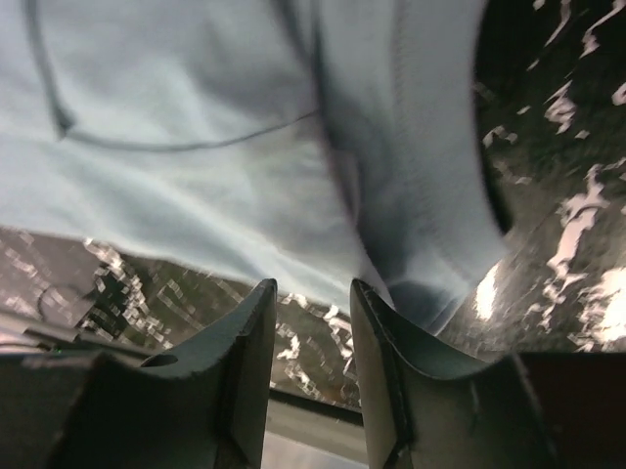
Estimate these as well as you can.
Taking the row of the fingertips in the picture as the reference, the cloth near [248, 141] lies above it.
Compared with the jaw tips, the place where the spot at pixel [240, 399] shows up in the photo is lower.
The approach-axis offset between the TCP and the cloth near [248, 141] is 3cm.
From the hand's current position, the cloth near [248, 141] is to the left.
